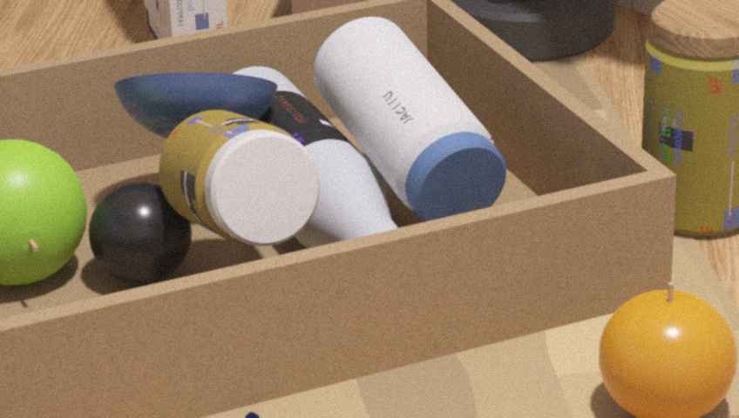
In camera coordinates, the bowl at <191, 97> has a depth of 113 centimeters.
In camera coordinates, the jar at <239, 178> has a depth of 103 centimeters.
In camera coordinates, the ball at <138, 233> has a depth of 110 centimeters.
In camera coordinates, the spot at <114, 158> has a depth of 127 centimeters.
In camera coordinates, the spot at <680, 253> has a depth of 116 centimeters.
In camera coordinates, the spot at <618, 47> has a depth of 142 centimeters.
The camera is separated from the spot at <47, 261> by 111 centimeters.
